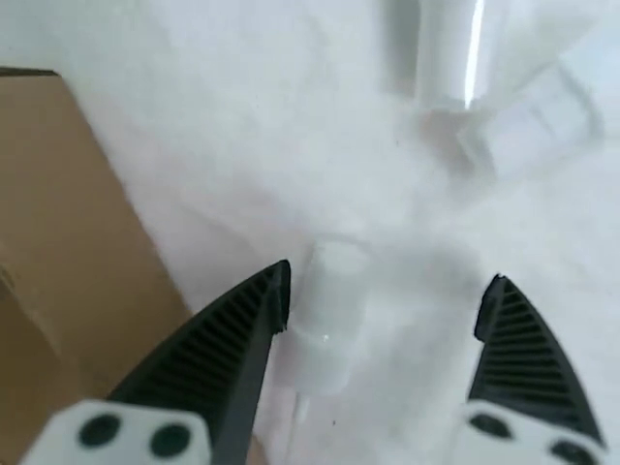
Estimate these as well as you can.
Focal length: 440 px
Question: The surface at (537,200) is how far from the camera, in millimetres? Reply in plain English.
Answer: Measured from the camera, the surface at (537,200) is 122 millimetres away.

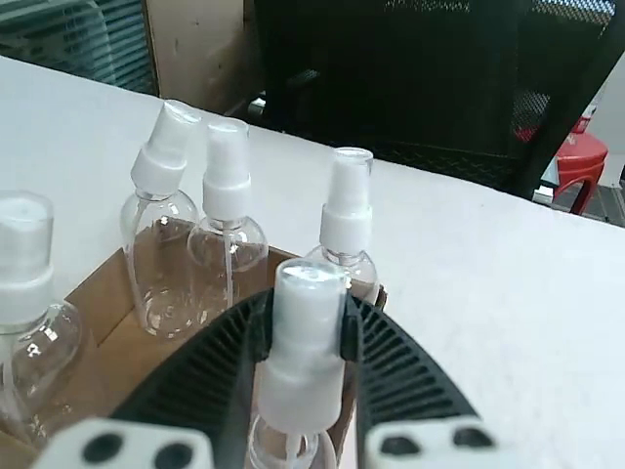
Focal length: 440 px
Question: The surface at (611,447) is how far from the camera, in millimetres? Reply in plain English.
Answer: Measured from the camera, the surface at (611,447) is 259 millimetres away.

